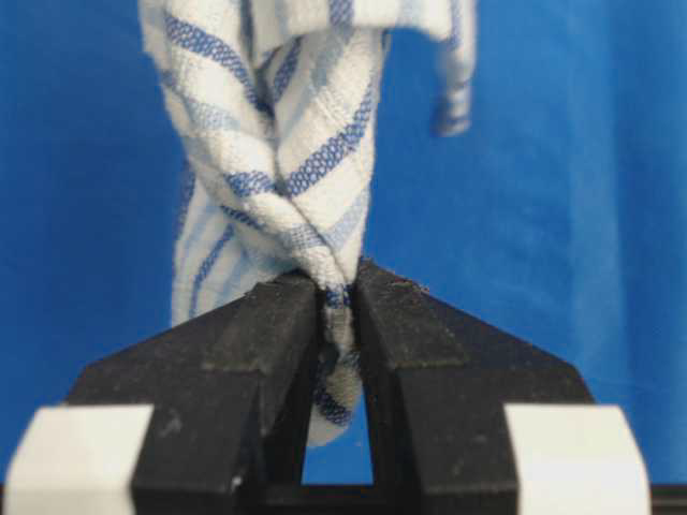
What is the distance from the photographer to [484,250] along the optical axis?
25.6 cm

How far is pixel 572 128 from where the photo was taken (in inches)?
10.12

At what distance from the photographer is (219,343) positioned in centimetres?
9.3

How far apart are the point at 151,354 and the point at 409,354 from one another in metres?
0.035

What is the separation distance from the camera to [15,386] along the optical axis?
0.258 meters

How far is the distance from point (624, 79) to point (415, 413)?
224mm

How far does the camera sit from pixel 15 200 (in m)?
0.263

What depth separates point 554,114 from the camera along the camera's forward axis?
0.845 ft

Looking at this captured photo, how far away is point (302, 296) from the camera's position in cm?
11.6

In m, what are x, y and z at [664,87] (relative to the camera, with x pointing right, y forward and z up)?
(0.125, 0.255, 0.062)

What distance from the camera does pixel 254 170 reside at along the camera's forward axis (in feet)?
0.397

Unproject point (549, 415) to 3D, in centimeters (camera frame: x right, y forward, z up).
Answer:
(2.3, 7.2, -1.7)

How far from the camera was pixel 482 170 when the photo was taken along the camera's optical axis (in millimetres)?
258

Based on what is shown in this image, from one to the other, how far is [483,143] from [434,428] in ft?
0.663

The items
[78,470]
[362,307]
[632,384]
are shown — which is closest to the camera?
[78,470]

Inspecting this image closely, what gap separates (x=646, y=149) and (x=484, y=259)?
73mm

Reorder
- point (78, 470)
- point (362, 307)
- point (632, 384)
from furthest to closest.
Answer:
point (632, 384)
point (362, 307)
point (78, 470)

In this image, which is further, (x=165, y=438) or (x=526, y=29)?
(x=526, y=29)

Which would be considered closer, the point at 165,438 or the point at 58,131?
the point at 165,438

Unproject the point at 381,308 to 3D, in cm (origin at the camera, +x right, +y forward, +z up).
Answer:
(0.8, 11.3, -0.9)

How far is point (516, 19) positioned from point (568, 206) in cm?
7.3

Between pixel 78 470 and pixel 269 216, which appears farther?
pixel 269 216

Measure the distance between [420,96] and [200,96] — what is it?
0.158 metres
